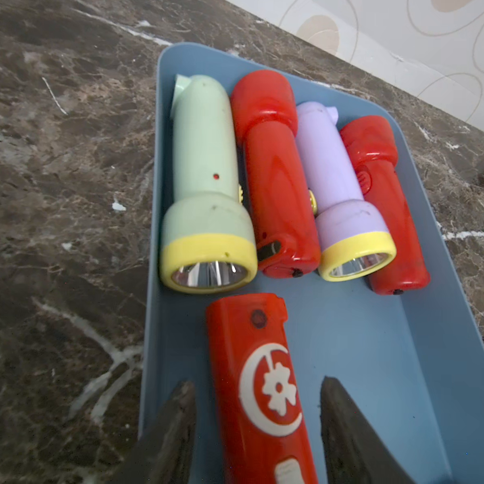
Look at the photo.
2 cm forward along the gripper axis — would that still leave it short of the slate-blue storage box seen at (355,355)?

Yep

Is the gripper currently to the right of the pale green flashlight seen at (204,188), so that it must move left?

Yep

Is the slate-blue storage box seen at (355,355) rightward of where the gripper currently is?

Yep

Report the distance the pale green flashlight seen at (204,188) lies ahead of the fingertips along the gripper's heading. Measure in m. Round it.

0.06 m

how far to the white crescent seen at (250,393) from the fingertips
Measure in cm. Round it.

1 cm

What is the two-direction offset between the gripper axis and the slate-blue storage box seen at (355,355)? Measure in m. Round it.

0.06 m right, 0.05 m down

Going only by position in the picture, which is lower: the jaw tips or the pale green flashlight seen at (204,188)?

The jaw tips

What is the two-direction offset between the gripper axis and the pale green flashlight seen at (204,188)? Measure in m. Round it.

0.02 m left, 0.05 m up

